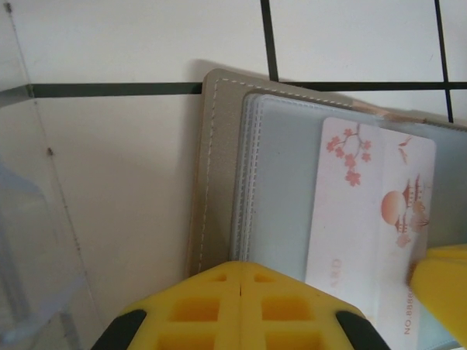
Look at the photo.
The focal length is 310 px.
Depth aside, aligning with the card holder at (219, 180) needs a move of 0.007 metres left and 0.026 metres up.
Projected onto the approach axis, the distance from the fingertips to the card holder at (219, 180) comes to 0.014 metres.
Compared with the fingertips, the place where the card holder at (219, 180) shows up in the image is higher.
